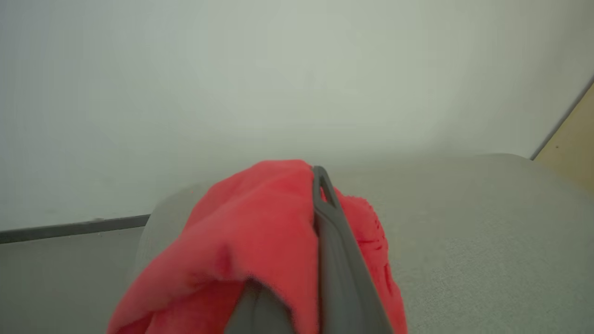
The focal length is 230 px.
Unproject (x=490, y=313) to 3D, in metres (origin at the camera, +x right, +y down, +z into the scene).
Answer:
(0.239, 0.160, 0.274)

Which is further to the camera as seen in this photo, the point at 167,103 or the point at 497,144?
the point at 497,144

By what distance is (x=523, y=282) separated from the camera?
0.311 meters

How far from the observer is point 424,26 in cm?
54.3

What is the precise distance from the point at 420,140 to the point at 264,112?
526 mm

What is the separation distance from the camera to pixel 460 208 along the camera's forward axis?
42.5cm

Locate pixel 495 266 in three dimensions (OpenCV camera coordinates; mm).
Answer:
(291, 121, 328)

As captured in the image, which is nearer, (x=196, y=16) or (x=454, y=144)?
(x=196, y=16)

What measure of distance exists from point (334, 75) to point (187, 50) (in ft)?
1.134

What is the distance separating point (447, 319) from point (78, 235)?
1024 millimetres

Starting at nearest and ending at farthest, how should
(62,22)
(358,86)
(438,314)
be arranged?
(438,314) → (62,22) → (358,86)

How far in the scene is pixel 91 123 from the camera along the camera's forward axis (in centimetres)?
52.5

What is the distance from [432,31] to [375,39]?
149 millimetres

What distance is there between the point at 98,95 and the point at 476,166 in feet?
2.937

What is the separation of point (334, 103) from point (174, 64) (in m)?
0.397

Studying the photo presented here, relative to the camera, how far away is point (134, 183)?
2.134 ft

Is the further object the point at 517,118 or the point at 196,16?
the point at 517,118

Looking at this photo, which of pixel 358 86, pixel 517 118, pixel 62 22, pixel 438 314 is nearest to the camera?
pixel 438 314

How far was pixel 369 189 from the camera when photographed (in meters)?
0.464

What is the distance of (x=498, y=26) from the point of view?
0.569 m

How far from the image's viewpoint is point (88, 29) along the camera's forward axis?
1.381ft

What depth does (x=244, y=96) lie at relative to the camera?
573mm

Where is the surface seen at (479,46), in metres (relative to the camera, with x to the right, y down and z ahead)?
(0.488, -0.371, 0.597)
